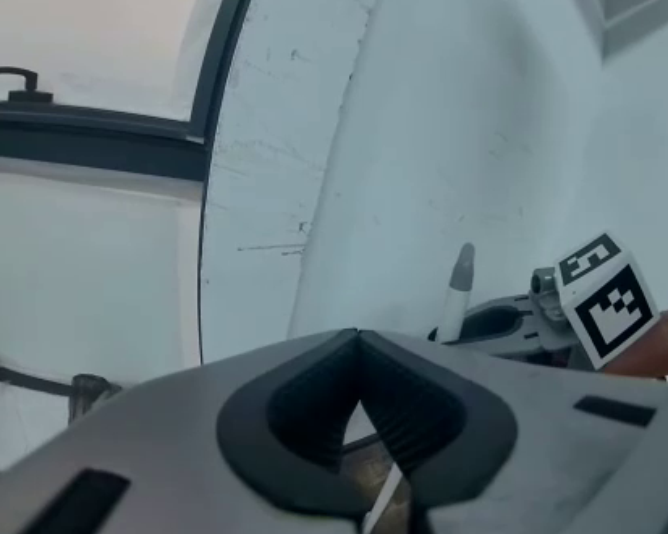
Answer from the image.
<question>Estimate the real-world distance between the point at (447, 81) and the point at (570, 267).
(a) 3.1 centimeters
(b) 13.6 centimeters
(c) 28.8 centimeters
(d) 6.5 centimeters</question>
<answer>(c)</answer>
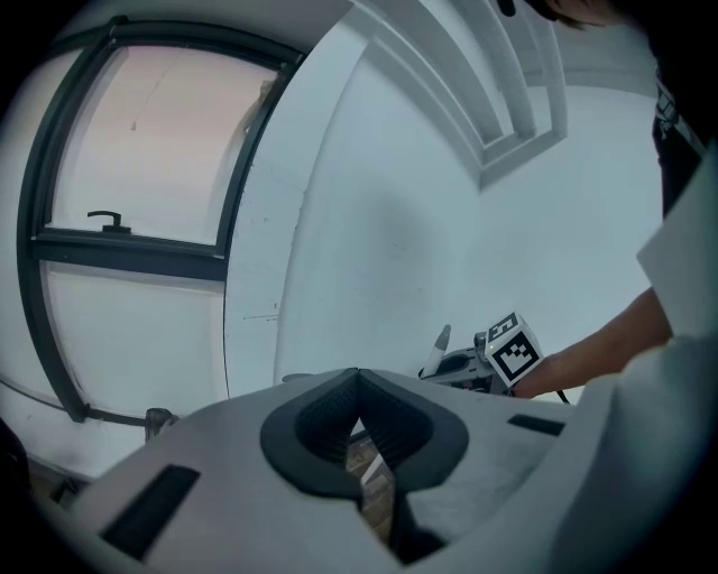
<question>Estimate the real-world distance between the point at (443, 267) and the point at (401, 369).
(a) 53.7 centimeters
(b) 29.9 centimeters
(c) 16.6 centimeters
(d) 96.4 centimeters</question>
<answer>(a)</answer>
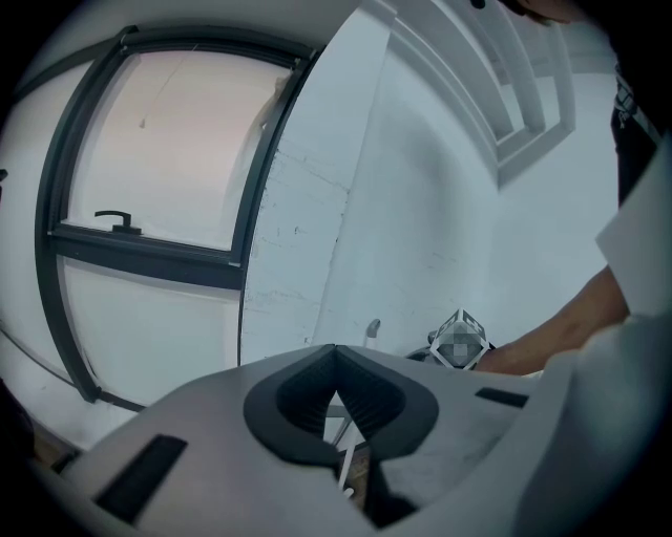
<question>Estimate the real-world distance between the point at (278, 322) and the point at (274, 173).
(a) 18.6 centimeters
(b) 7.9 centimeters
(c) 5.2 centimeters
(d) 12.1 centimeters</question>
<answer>(a)</answer>
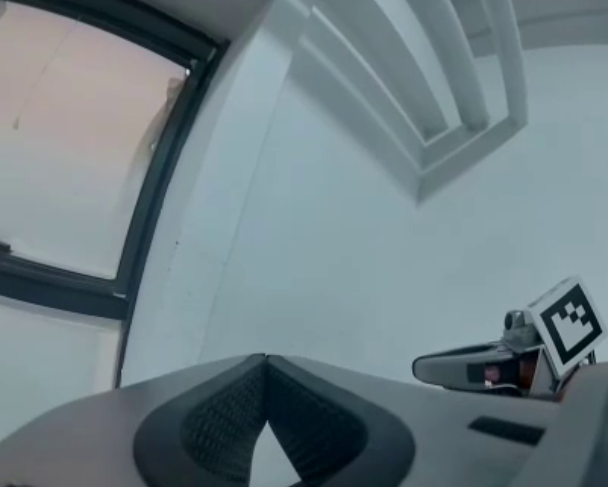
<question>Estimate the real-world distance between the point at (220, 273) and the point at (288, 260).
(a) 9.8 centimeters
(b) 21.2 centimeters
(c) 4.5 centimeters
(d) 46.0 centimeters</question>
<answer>(b)</answer>
